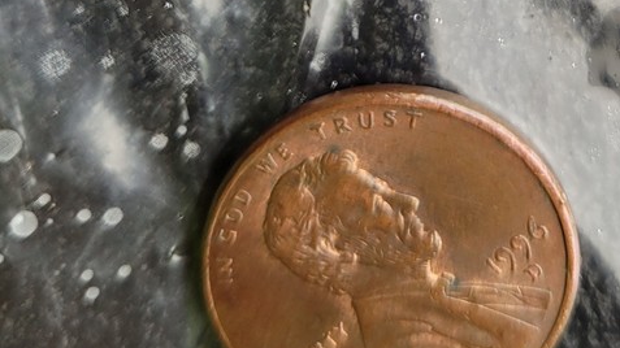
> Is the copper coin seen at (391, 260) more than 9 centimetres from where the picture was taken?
no
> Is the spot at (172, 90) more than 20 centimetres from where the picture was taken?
no
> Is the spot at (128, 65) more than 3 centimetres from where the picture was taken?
yes
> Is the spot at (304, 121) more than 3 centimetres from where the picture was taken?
yes
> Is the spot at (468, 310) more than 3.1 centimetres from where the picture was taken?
yes
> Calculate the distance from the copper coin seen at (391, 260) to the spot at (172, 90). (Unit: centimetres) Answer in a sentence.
The estimated distance from the spot at (172, 90) to the copper coin seen at (391, 260) is 1.4 centimetres.
